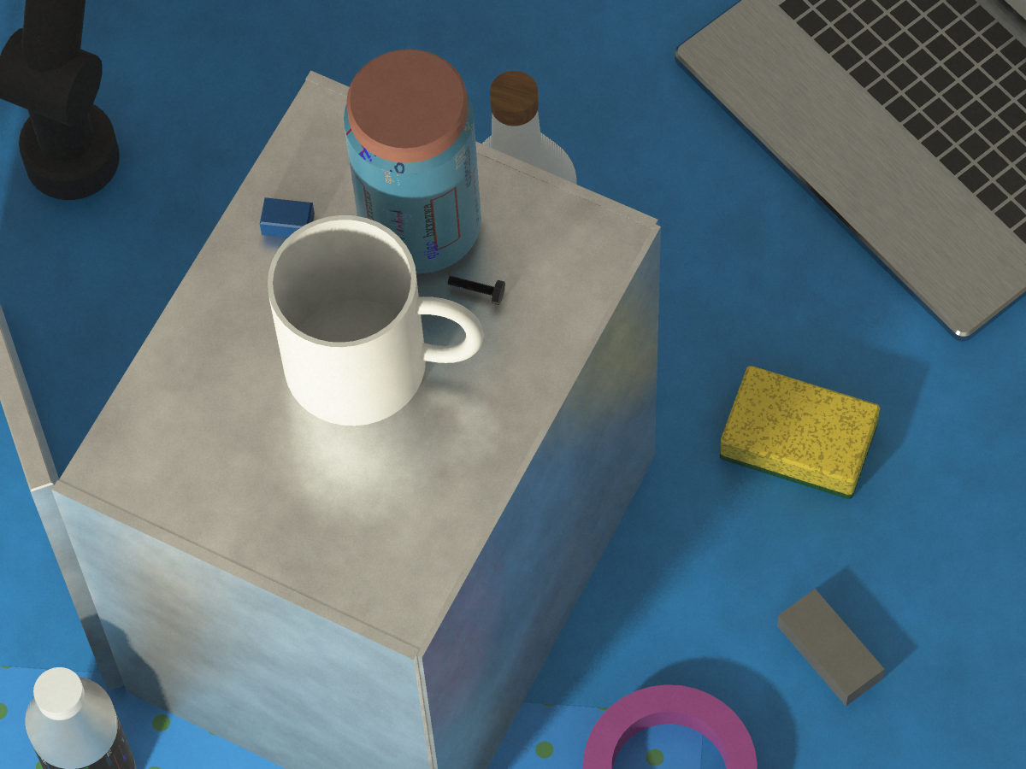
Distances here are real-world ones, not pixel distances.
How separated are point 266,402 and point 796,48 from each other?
63.7cm

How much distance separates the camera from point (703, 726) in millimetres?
2182

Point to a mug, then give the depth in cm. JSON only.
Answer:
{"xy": [355, 302], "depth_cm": 196.6}

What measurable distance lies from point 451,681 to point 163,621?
193mm

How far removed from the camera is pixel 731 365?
7.592ft

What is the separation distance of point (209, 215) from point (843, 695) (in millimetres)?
574

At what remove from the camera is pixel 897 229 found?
2.344 meters

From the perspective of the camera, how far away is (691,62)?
2.408 meters

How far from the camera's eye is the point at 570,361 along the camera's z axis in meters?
1.950

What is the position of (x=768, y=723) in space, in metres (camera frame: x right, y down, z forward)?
(0.169, 0.224, 2.198)

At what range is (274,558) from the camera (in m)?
1.900

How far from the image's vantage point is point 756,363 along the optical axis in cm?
231.4

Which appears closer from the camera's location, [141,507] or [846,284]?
[141,507]

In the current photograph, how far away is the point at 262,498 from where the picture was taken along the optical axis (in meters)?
1.917

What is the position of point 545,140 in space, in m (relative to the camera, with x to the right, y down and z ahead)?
(0.021, -0.157, 2.132)

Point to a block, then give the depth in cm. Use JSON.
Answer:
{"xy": [830, 647], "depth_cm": 220.0}

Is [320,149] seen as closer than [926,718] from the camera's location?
Yes

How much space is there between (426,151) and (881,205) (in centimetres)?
59.0

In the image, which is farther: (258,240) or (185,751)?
(185,751)
